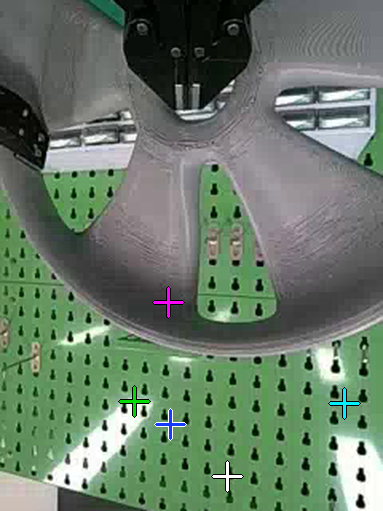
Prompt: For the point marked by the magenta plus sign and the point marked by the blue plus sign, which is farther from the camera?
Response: The point marked by the blue plus sign

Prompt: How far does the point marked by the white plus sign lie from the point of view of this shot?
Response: Around 73.0 centimetres

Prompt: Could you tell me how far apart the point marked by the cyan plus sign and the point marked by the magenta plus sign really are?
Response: Around 59.4 centimetres

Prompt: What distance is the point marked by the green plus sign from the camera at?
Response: Around 78.8 centimetres

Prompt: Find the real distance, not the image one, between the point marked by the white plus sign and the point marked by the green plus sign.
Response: Around 25.0 centimetres

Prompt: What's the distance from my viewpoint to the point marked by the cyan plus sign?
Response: Around 66.5 centimetres

